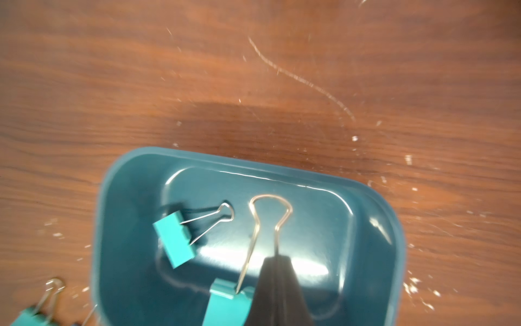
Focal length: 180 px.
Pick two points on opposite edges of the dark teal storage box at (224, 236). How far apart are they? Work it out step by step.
Actual size ~ 25.3 cm
Edge pixels: (95, 236), (403, 236)
Size in pixels = 403 - 95 = 308 px
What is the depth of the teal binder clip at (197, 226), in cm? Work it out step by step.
Actual size ~ 8.7 cm
Edge pixels: (162, 246), (232, 207)
Size in pixels = sqrt((232 - 162)**2 + (246 - 207)**2) = 80 px
Depth = focal length * actual size / size in pixels = 180 * 8.7 / 80 = 19.6 cm
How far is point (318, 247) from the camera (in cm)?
20.1
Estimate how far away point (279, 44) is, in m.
0.204
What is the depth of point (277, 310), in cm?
6.2
